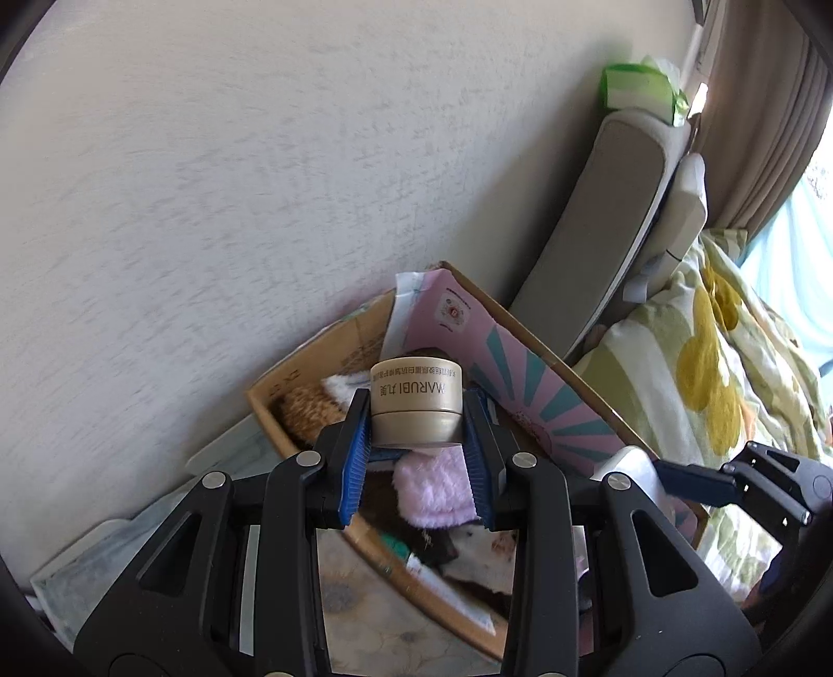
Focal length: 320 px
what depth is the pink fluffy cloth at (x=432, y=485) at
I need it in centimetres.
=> 18.6
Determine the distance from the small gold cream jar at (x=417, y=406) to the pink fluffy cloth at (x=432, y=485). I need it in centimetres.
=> 10.8
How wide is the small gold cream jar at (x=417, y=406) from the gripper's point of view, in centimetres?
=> 3.1
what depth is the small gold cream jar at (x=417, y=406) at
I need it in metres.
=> 0.102
